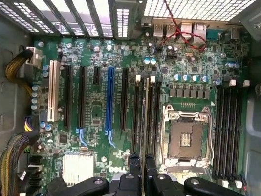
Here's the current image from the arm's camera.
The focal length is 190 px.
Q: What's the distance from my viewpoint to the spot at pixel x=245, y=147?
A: About 0.289 m
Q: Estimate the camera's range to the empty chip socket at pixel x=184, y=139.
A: About 0.287 m
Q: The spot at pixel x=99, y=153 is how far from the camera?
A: About 0.282 m
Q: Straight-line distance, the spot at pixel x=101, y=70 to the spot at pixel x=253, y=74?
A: About 0.223 m
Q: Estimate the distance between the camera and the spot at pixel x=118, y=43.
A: About 0.287 m
